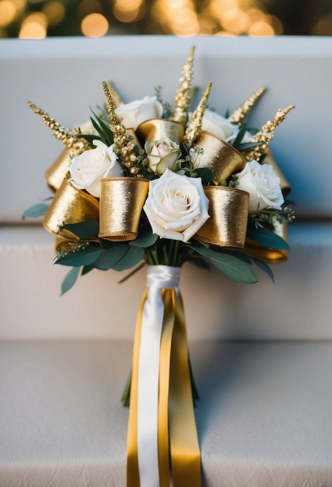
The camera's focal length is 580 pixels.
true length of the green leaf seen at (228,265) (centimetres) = 8.2
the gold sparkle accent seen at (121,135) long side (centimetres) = 9.9
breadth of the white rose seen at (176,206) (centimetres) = 6.6
